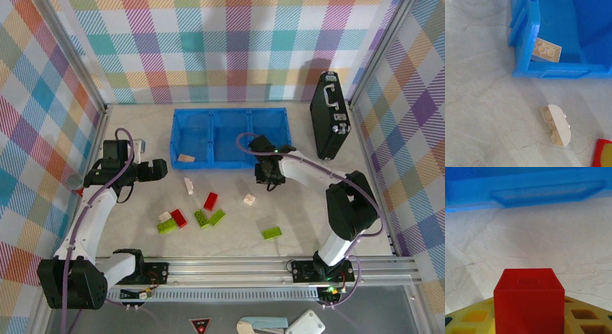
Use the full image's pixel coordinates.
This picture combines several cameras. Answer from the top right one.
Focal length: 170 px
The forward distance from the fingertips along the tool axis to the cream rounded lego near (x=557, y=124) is 13.2 centimeters.
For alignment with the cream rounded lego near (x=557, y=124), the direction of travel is right.
